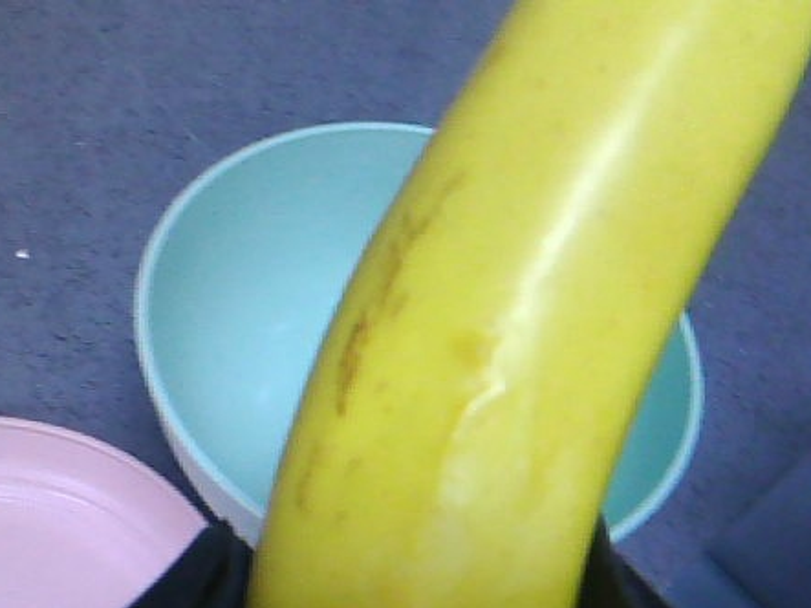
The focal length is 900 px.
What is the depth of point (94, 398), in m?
0.36
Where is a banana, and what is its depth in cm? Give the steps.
Position in the image: (520, 284)
Endpoints: (315, 366), (612, 466)
Apparent size = sqrt((612 - 315)**2 + (466 - 366)**2) = 313 px
True size ~ 3.6 cm
Distance = focal length * true size / apparent size = 900 * 3.6 / 313 = 10.4 cm
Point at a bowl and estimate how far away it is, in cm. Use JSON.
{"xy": [253, 255], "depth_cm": 35.6}
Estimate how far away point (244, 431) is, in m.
0.35
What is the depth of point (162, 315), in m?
0.29
